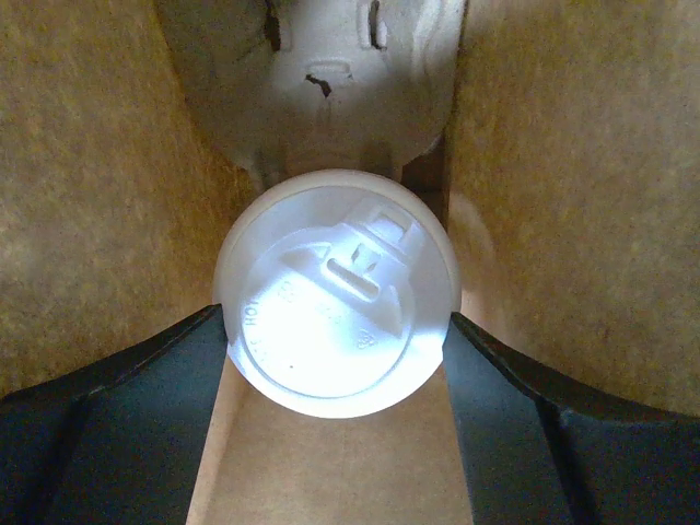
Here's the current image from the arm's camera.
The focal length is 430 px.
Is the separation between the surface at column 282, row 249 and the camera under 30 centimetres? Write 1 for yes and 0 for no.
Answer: 1
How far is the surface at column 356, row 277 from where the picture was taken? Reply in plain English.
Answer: 13.5 centimetres or so.
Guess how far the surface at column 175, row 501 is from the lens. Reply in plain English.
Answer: The camera is 10.7 centimetres from the surface at column 175, row 501.
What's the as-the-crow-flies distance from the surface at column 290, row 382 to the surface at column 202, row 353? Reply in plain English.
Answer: About 3.0 centimetres.
